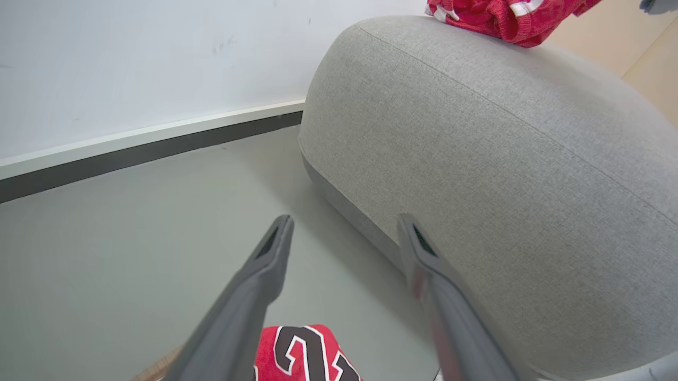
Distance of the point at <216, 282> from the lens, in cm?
around 38.0 cm

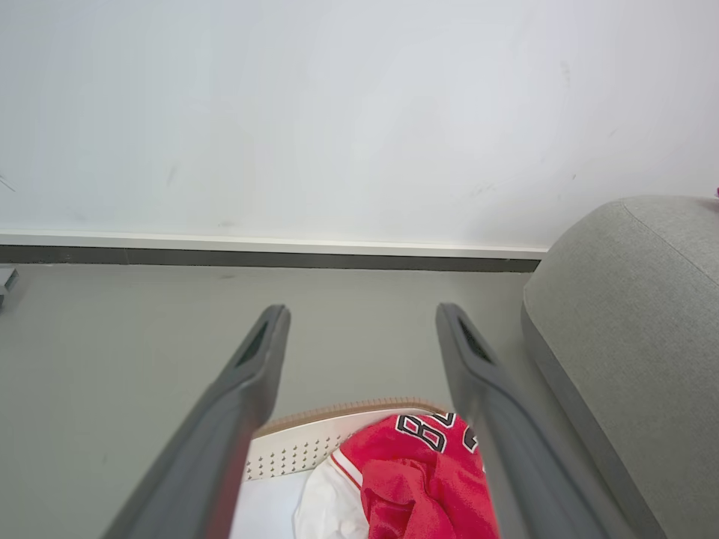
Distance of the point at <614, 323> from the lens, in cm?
around 46.4 cm

